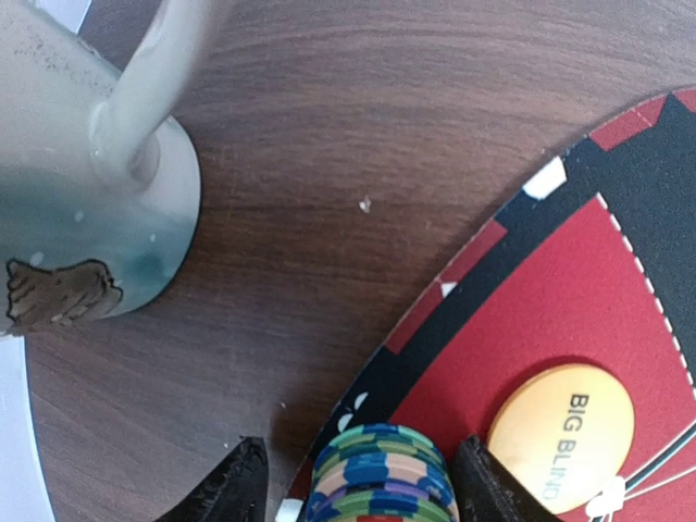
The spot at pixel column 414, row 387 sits 9 cm from the camera.
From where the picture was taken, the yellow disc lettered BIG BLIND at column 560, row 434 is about 9 cm away.
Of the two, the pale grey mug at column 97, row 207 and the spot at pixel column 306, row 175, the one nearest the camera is the pale grey mug at column 97, row 207.
